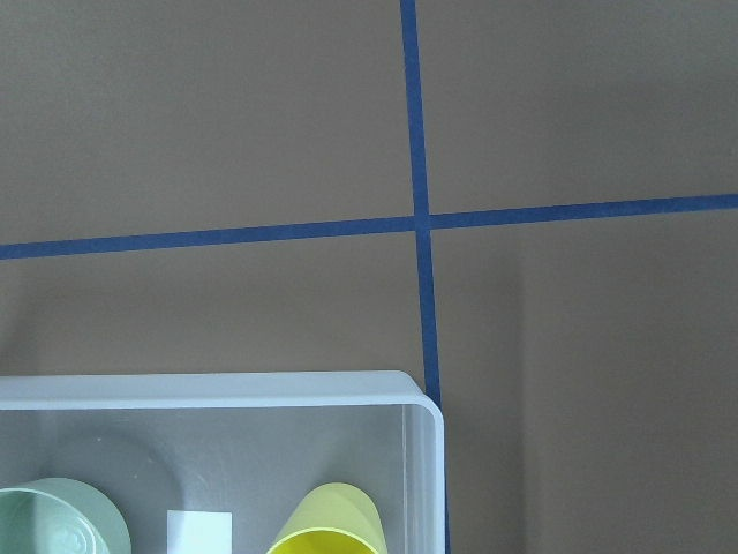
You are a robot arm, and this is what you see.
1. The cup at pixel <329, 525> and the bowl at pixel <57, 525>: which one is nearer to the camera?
the cup
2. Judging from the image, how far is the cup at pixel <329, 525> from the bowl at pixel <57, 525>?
0.223 metres
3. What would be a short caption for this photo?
Bin of pastel containers beside crossed blue lines
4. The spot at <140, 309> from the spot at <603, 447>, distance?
0.330 metres
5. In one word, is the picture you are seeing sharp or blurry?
Sharp
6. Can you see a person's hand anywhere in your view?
No
